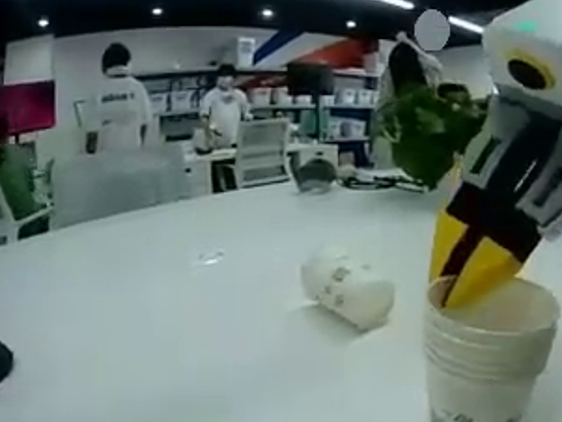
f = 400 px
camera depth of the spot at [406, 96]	88.6 cm
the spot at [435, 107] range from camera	84.0 cm
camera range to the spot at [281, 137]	329.6 cm
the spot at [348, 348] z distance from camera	34.8 cm
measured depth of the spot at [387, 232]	71.1 cm
